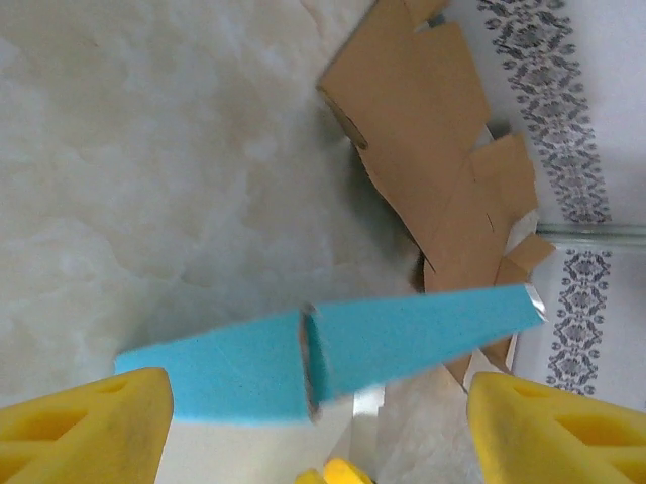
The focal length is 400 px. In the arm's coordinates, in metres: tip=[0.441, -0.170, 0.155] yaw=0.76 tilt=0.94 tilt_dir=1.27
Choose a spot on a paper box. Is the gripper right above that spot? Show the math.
Paper box: pixel (402, 90)
Where the gripper would land: (282, 377)
Gap right in the image ≈ 0.248 m
Gap up in the image ≈ 0.160 m
Image right, in the arm's axes = (cos(yaw), sin(yaw)) = (cos(0.76), sin(0.76)) = (0.725, 0.689)
Image up, in the arm's axes = (-sin(yaw), cos(yaw)) = (-0.689, 0.725)
Move = gap right × image right + gap up × image up = 0.248 × (0.725, 0.689) + 0.160 × (-0.689, 0.725) = (0.070, 0.287) m
Goal = tip + move = (0.441, -0.170) + (0.070, 0.287) = (0.511, 0.117) m
Distance to move = √(0.070² + 0.287²) = 0.295 m
Lined up (within 0.02 m)? 0.295 ≥ 0.02, so no
